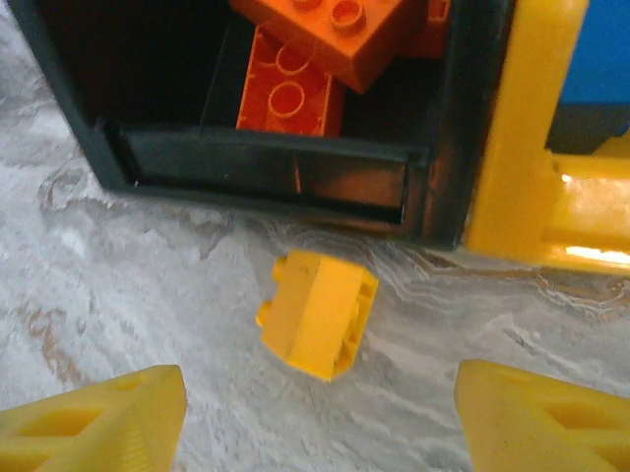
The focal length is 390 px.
How far apart are the black bin seen at (247, 162) and the table seen at (149, 296) in real space, point to point? Answer in a sentence.
=> A straight line from the black bin seen at (247, 162) to the table seen at (149, 296) would be 8.1 centimeters long.
For this image, determine the depth of the table seen at (149, 296). Answer in a sentence.
=> Measured from the camera, the table seen at (149, 296) is 15.6 centimeters away.
For this image, determine the depth of the black bin seen at (247, 162). Answer in a sentence.
=> The depth of the black bin seen at (247, 162) is 10.9 centimeters.
At what distance from the camera does the point at (505, 363) appear? Answer in a sentence.
=> The range from the camera to the point at (505, 363) is 11.7 centimeters.
Compute the depth of the point at (193, 442) in camera coordinates. Answer in a sentence.
=> In this image, the depth of the point at (193, 442) is roughly 13.9 centimeters.
What is the depth value of the point at (536, 280)? Answer in a sentence.
=> The point at (536, 280) has a depth from the camera of 11.9 centimeters.
In terms of distance to the camera, which is greater: the point at (225, 428) or the point at (311, 147)? Answer in a sentence.
=> Checking the point at (225, 428) against the point at (311, 147), the farther from the camera turns out to be the point at (225, 428).
